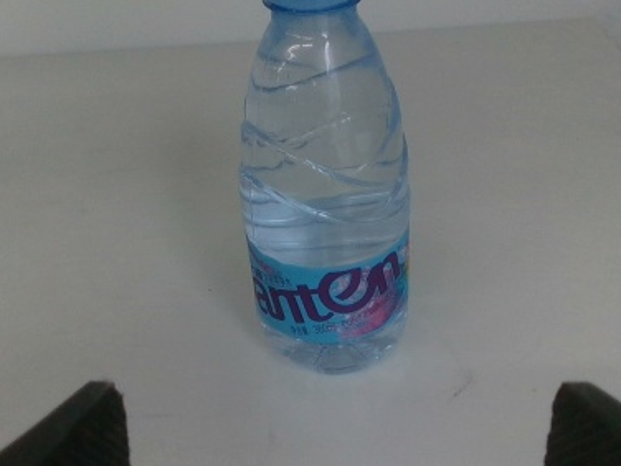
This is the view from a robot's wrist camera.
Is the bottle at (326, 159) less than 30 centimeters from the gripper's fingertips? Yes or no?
yes
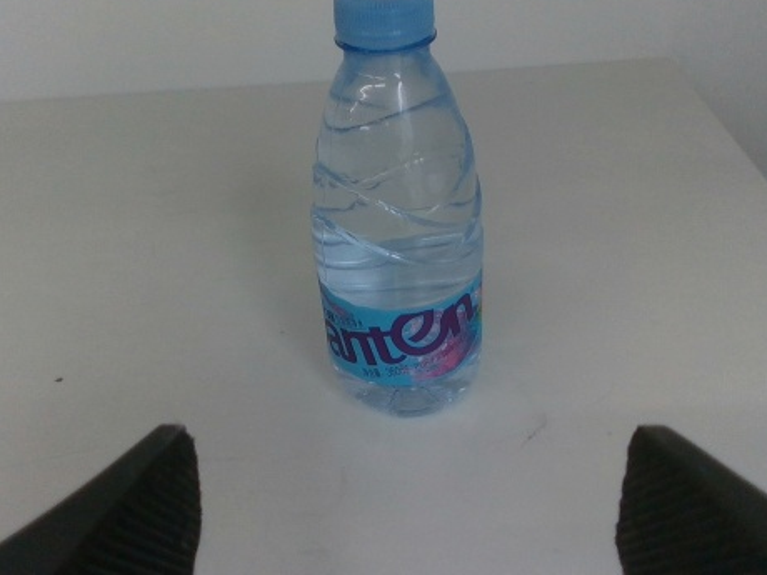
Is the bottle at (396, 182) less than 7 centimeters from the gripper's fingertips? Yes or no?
no
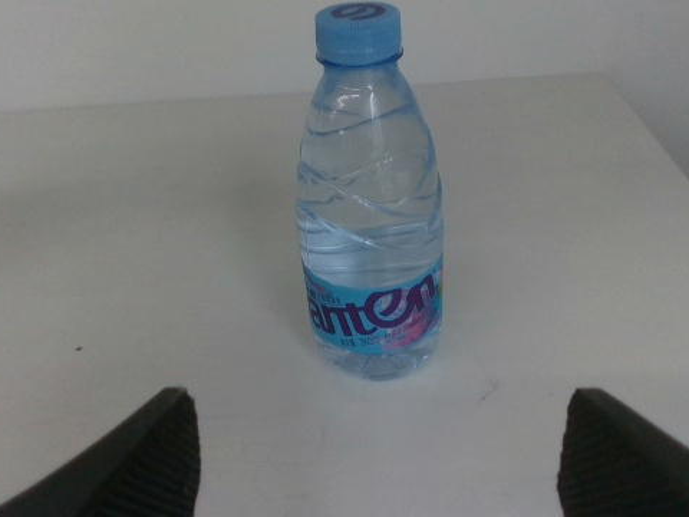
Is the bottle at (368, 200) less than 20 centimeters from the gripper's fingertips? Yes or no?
yes
